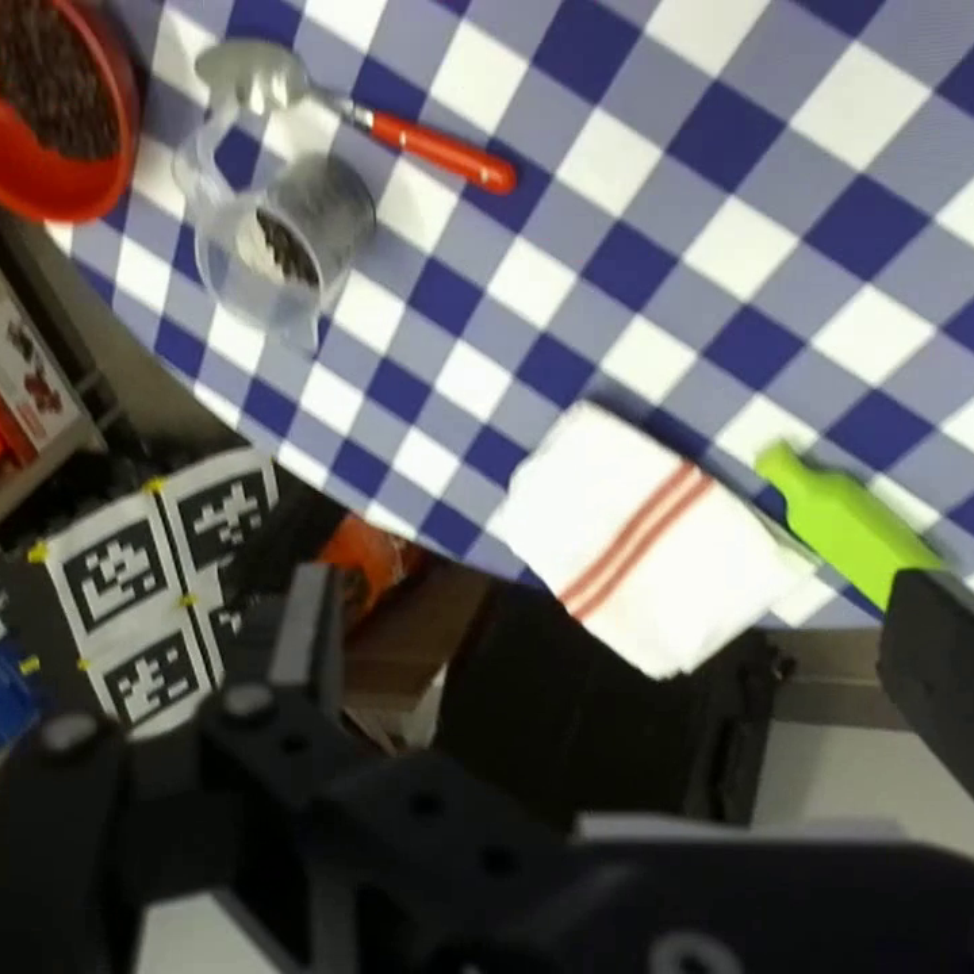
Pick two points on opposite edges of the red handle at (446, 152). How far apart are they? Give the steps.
Real span ≈ 8.9 cm
Edges: (372, 120), (515, 183)
Span in the image = √((515 − 372)² + (183 − 120)²) = 156 px
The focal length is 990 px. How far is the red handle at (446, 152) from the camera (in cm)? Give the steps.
Distance = focal length × real span ÷ span in the image = 990 × 8.9 ÷ 156 = 56.5 cm
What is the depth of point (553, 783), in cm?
127.6
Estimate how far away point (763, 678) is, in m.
1.512
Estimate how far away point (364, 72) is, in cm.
55.0
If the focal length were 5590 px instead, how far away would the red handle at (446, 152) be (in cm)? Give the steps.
Distance = focal length × real span ÷ span in the image = 5590 × 8.9 ÷ 156 = 318.9 cm
